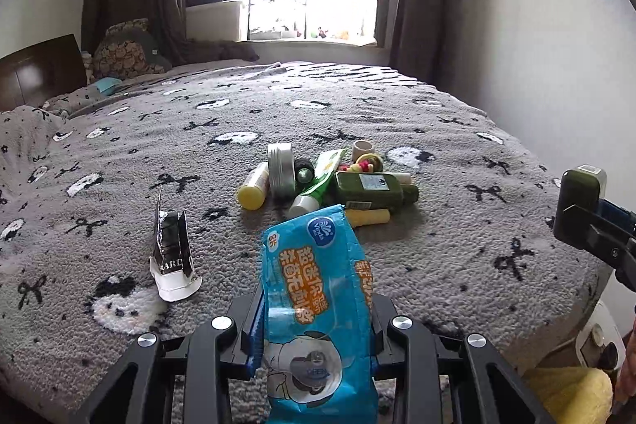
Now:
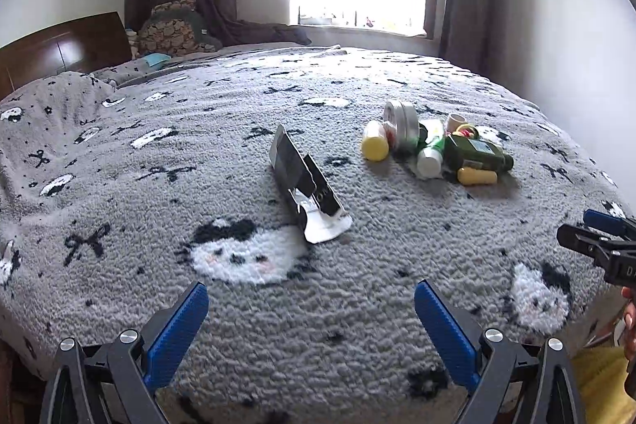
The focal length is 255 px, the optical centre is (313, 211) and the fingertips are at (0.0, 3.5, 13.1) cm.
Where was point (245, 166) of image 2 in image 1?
[141, 222]
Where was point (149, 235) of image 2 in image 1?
[69, 288]
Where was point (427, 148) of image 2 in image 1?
[304, 193]
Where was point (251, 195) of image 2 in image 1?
[137, 254]
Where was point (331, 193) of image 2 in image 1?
[186, 256]
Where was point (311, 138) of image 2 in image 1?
[203, 186]
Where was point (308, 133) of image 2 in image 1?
[202, 180]
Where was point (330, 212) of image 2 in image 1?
[187, 273]
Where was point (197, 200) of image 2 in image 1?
[101, 257]
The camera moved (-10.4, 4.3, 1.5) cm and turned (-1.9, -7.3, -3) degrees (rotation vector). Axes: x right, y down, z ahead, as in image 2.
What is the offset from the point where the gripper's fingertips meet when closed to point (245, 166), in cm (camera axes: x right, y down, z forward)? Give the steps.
Same point in image 1: (141, 222)
Lens distortion: too large to triangulate
Estimated depth ≈ 27.4 cm
Right of the camera ≈ -7.6 cm
Down from the camera ≈ -4.9 cm
From the fingertips = (right, down, depth) - fingertips = (-7.6, -4.9, 27.4) - (0.0, 3.5, 13.1) = (-7.6, -8.4, 14.3) cm
Between the fingers? no
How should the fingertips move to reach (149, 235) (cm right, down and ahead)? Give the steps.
Same point in image 1: (69, 288)
Lens distortion: too large to triangulate
Estimated depth ≈ 19.3 cm
Right of the camera ≈ -14.7 cm
Down from the camera ≈ 2.2 cm
From the fingertips = (right, down, depth) - fingertips = (-14.7, 2.2, 19.3) - (0.0, 3.5, 13.1) = (-14.7, -1.3, 6.2) cm
Between the fingers? no
